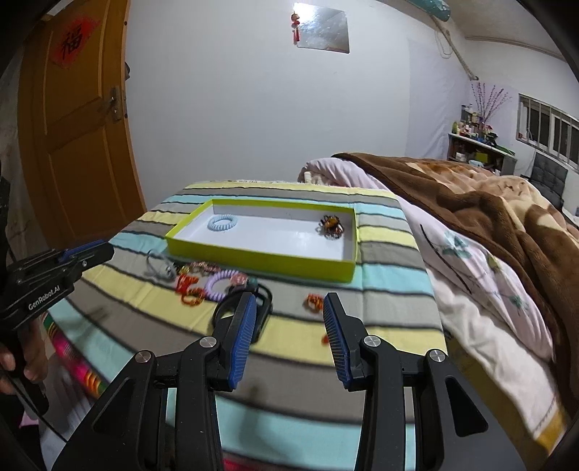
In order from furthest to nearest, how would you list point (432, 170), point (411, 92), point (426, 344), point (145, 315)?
point (411, 92) > point (432, 170) > point (145, 315) > point (426, 344)

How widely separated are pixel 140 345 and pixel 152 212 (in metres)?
0.384

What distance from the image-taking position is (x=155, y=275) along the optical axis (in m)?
0.286

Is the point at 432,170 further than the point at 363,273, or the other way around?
the point at 432,170

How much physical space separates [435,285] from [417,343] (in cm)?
28.5

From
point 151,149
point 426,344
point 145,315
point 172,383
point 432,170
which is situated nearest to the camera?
point 172,383

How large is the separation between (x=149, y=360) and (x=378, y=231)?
366 mm

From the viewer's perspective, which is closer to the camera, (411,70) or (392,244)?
(392,244)

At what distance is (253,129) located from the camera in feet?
4.241

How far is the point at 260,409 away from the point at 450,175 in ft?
3.521

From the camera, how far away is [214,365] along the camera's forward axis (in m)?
0.068

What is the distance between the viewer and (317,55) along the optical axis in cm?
108.9

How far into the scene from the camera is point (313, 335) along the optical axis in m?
0.208

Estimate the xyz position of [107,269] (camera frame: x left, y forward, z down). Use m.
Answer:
(0.314, 0.292, 0.046)

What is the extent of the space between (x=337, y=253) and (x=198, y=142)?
1300 millimetres

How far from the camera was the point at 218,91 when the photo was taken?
1090mm

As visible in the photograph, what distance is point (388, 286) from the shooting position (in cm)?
25.5

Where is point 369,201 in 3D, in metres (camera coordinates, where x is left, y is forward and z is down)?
(-0.180, 0.463, -0.092)

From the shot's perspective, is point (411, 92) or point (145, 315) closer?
point (145, 315)

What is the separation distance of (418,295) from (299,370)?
171 millimetres

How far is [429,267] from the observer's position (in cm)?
43.9

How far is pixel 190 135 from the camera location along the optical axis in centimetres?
119.6

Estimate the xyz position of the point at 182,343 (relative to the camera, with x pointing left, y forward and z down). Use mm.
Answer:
(108, 194, 103)
